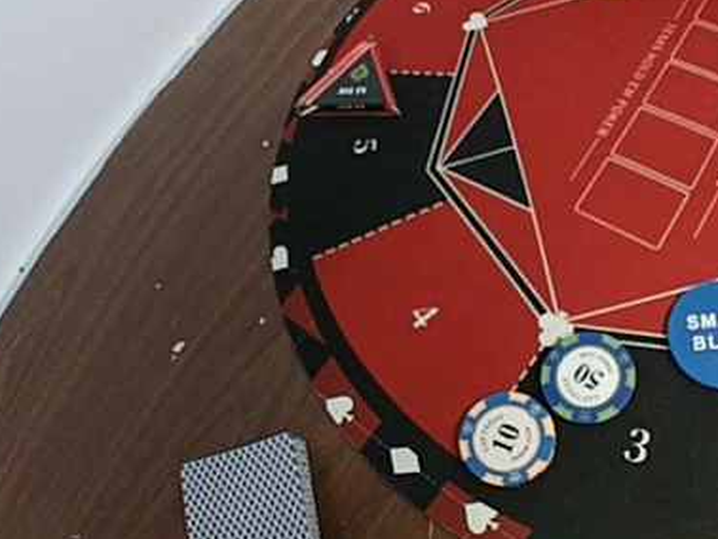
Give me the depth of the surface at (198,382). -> roughly 33.5 cm
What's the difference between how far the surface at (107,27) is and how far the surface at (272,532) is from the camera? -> roughly 17.9 cm
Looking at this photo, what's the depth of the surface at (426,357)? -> roughly 29.0 cm
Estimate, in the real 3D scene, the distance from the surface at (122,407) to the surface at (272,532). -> roughly 13.5 cm
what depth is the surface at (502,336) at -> roughly 28.0 cm
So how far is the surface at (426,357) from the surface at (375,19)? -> roughly 24.3 cm
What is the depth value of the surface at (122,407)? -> roughly 34.8 cm
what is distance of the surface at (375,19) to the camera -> roughly 41.1 cm
